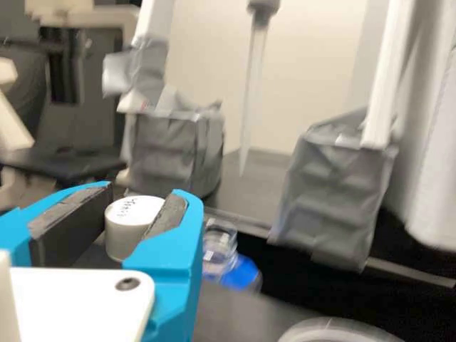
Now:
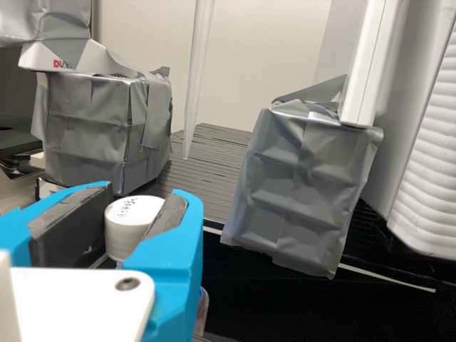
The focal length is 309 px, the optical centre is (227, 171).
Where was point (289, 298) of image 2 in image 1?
[326, 290]
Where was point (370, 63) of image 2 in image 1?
[383, 100]
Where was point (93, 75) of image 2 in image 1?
[170, 114]
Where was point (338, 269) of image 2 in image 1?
[367, 265]
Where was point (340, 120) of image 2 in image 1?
[361, 143]
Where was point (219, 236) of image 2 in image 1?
[267, 235]
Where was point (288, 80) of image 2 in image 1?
[323, 104]
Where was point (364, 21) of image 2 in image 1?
[377, 69]
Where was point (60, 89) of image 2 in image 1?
[146, 124]
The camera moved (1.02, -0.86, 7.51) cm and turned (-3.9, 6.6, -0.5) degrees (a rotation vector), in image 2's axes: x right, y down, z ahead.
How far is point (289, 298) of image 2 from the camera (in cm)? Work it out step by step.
Same point in image 1: (326, 290)
Lens distortion: small
Corrected for the turn = (326, 290) rotated by (3.9, -6.6, 0.5) degrees = (285, 264)
Disparity in y = 264 - 298 = -34 px
Pixels from centre = 264 - 171 = 93 px
Depth = (focal length × move down - pixels from centre × move ahead) / disparity = (309 × (-0.86) - 93 × 7.51) / (-34) = (-265.74 - 698.43) / (-34) = -964.17 / (-34) = 28.4 cm
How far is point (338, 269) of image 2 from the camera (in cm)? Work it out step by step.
Same point in image 1: (367, 265)
Lens distortion: small
Corrected for the turn = (367, 265) rotated by (3.9, -6.6, 0.5) degrees = (323, 240)
Disparity in y = 240 - 269 = -29 px
Pixels from centre = 240 - 171 = 69 px
Depth = (focal length × move down - pixels from centre × move ahead) / disparity = (309 × (-0.86) - 69 × 7.51) / (-29) = (-265.74 - 518.19) / (-29) = -783.93 / (-29) = 27.0 cm
